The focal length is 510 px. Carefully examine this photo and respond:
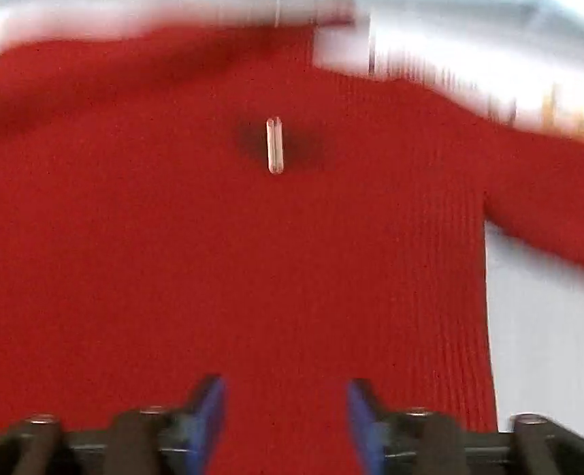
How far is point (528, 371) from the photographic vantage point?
30.8 centimetres

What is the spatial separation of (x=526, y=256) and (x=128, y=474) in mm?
371

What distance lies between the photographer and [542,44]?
2.092 ft

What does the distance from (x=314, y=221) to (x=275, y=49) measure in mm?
248

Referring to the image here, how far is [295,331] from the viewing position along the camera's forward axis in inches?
12.19

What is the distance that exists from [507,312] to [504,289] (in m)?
0.02

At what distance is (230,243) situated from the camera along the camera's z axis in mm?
347

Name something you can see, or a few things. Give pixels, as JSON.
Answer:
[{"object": "sweater", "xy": [190, 255]}]

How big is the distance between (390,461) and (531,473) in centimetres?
2.6

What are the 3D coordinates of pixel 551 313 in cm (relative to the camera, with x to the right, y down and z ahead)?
(19.2, 5.3, 33.9)

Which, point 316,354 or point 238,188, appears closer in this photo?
point 316,354

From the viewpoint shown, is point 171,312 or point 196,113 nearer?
point 171,312

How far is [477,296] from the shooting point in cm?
33.5

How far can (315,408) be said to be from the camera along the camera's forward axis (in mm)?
277

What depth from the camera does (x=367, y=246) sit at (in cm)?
35.3

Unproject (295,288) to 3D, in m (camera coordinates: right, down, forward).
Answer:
(0.002, 0.033, 0.328)

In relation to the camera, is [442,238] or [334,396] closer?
[334,396]

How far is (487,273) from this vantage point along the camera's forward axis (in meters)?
0.36
